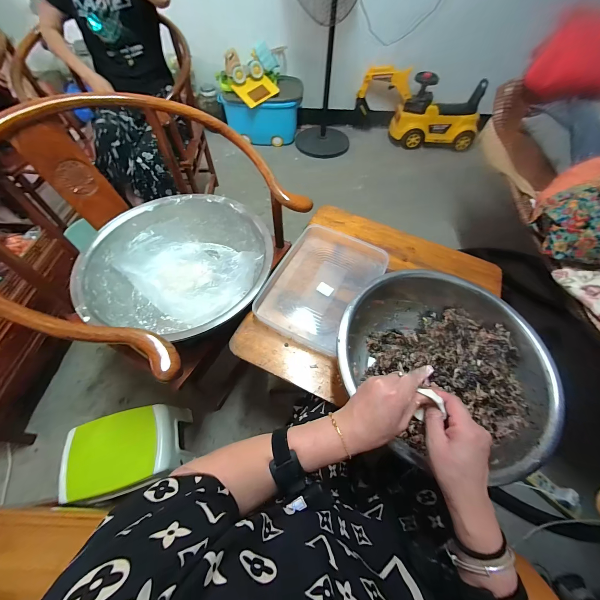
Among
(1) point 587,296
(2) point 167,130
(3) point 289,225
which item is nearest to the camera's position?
(1) point 587,296

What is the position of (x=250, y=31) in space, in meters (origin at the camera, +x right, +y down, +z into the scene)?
(-0.327, -1.770, 1.765)

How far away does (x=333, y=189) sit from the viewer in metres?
1.79

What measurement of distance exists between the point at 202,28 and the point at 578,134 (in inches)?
85.43

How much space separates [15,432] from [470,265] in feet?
5.20

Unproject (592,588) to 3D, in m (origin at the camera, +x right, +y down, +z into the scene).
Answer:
(0.762, 0.752, 0.698)

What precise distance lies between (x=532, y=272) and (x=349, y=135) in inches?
65.10

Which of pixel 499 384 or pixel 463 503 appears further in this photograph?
pixel 499 384

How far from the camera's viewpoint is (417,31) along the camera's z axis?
1.85 metres

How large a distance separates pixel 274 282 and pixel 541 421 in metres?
0.60

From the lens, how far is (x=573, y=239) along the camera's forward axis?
0.69 metres

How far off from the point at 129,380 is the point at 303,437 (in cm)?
98.2

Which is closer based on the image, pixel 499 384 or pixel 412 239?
pixel 499 384

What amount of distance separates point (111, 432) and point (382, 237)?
3.340 ft

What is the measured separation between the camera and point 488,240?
5.365ft

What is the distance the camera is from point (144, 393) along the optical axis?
3.306 ft

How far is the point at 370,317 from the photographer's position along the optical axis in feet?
2.03

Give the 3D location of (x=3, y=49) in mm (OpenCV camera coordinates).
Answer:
(-1132, -955, 1021)

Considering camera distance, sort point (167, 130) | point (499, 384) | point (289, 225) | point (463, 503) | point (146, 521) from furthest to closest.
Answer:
point (289, 225) → point (167, 130) → point (499, 384) → point (463, 503) → point (146, 521)

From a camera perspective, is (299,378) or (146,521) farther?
(299,378)

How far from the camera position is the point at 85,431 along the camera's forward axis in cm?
79.7

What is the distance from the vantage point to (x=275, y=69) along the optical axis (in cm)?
177.9

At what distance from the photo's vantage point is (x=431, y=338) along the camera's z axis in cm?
62.7
